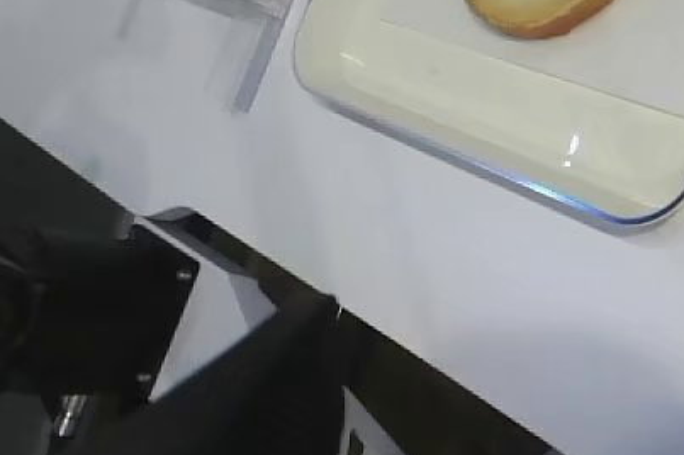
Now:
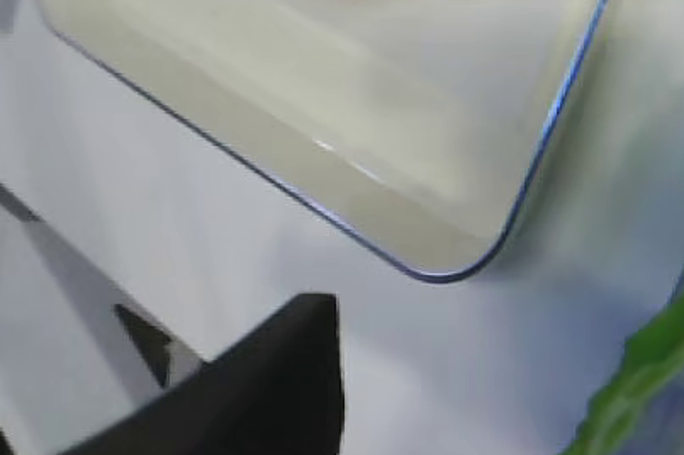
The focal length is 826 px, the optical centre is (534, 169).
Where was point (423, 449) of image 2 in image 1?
[609, 391]
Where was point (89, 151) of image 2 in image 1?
[309, 192]
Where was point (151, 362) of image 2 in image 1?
hidden
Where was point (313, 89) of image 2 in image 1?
[515, 114]
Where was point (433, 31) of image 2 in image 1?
[619, 57]
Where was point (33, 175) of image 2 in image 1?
[254, 219]
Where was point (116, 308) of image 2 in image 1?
hidden
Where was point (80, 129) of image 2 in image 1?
[303, 176]
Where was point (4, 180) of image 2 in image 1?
[225, 228]
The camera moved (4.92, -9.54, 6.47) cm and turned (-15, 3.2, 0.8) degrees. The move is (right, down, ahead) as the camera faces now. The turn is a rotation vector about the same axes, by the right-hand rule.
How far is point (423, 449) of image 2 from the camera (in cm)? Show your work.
Same point in image 1: (609, 391)
Lens distortion: small
Corrected for the turn = (609, 391) rotated by (15, -3.2, -0.8) degrees = (562, 169)
Shift in y = 169 − 449 = -280 px
Pixels from centre = 169 − 169 = 0 px
Depth = (focal length × move down − pixels from centre × move ahead) ÷ shift = (826 × (-9.54) − 0 × 6.47) ÷ (-280) = (-7880.04 − 0) ÷ (-280) = -7880.04 ÷ (-280) = 28.1 cm
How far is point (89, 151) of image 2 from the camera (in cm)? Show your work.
Same point in image 1: (309, 192)
Lens distortion: small
Corrected for the turn = (309, 192) rotated by (15, -3.2, -0.8) degrees = (250, -26)
Shift in y = -26 − 151 = -177 px
Pixels from centre = -26 − 169 = -195 px
Depth = (focal length × move down − pixels from centre × move ahead) ÷ shift = (826 × (-9.54) − (-195) × 6.47) ÷ (-177) = (-7880.04 − (-1261.65)) ÷ (-177) = -6618.39 ÷ (-177) = 37.4 cm
